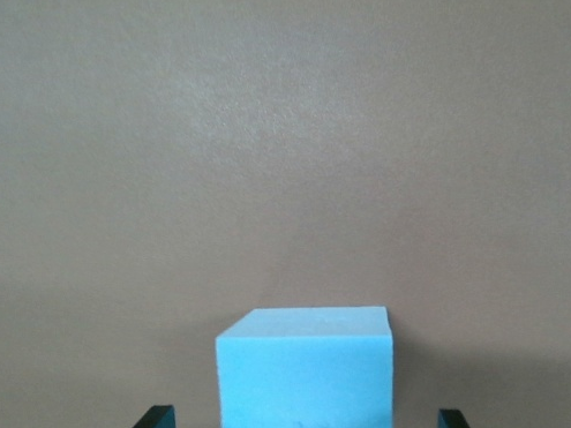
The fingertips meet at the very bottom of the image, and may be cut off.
fingertips to the blue block @ [308, 420] (cm) = 2
